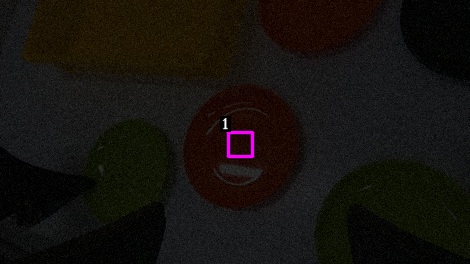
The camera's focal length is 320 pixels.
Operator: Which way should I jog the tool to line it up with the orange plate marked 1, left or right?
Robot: left
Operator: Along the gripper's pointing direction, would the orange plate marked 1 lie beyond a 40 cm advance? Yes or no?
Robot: No.
